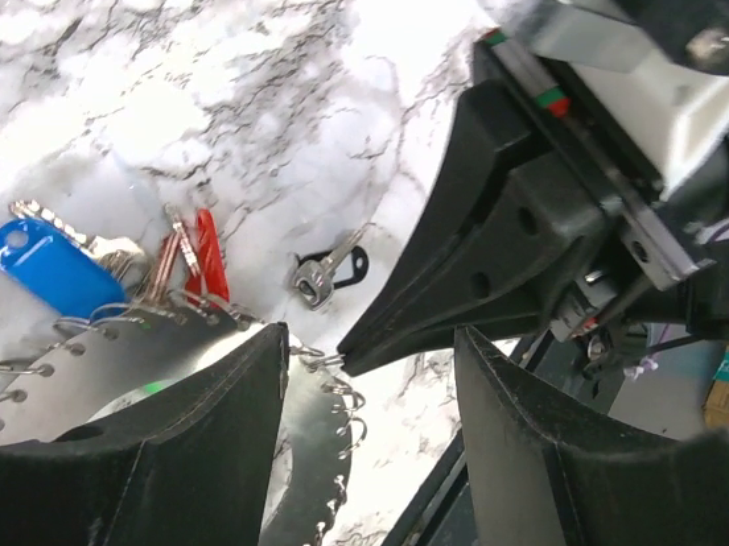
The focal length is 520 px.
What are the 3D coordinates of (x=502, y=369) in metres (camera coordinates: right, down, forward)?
(0.028, 0.020, 0.104)

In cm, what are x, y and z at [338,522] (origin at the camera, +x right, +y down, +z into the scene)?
(-1.4, 13.9, 28.7)

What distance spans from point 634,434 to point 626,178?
0.072 m

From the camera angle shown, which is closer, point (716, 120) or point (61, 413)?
point (716, 120)

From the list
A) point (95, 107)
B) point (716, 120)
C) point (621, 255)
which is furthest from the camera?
point (95, 107)

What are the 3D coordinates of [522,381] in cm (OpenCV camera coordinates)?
(3.0, 2.1, 9.8)

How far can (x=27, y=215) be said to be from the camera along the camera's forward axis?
192 mm

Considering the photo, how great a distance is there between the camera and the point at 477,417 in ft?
0.357

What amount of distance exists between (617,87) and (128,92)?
7.36 inches

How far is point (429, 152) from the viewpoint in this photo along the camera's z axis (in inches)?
13.11

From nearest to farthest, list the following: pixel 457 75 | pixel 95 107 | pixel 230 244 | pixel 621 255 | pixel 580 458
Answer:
1. pixel 580 458
2. pixel 621 255
3. pixel 95 107
4. pixel 230 244
5. pixel 457 75

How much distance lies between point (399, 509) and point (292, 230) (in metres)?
0.186

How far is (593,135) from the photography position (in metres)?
0.123

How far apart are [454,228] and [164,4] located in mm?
166

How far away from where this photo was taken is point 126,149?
21.4 centimetres

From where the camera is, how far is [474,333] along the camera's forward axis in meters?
0.134

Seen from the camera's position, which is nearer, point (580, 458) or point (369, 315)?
point (580, 458)

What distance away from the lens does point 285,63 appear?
26.2 cm

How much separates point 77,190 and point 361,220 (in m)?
0.143

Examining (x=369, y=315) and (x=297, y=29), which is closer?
(x=369, y=315)

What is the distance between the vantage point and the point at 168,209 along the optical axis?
0.740ft

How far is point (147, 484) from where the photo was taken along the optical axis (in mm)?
65

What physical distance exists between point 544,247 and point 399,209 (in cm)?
19.8
